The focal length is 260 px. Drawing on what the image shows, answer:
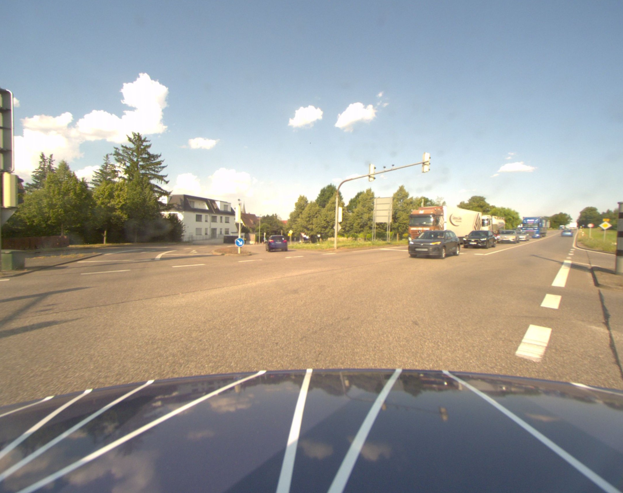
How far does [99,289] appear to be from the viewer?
759 centimetres

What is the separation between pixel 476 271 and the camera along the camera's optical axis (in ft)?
36.2

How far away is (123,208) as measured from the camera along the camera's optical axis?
32577 millimetres

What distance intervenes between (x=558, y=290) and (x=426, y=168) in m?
9.92

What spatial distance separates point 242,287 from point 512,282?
28.8 ft

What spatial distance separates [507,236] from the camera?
3125 cm

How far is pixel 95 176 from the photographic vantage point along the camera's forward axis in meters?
45.8

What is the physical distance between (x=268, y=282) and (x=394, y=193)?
42.0 meters

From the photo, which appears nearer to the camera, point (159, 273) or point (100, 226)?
point (159, 273)

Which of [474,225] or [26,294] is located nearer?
[26,294]

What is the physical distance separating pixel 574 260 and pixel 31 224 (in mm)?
41437

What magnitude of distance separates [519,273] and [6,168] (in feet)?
62.9

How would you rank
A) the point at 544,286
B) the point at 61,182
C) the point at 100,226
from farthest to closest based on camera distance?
the point at 100,226, the point at 61,182, the point at 544,286

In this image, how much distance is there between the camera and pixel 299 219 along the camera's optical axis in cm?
5214

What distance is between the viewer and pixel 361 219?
144 ft

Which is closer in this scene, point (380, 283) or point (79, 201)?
point (380, 283)

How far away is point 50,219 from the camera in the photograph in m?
24.3

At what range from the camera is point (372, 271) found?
1139 centimetres

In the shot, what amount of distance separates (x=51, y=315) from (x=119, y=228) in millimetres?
35144

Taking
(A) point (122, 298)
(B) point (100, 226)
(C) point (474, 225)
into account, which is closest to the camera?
(A) point (122, 298)

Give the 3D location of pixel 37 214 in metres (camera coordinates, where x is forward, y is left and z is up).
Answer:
(23.12, 24.16, 2.88)

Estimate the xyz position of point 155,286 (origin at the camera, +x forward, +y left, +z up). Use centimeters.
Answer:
(811, 476, -121)

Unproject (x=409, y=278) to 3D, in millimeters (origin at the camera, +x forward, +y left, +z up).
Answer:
(9608, -3559, -1139)
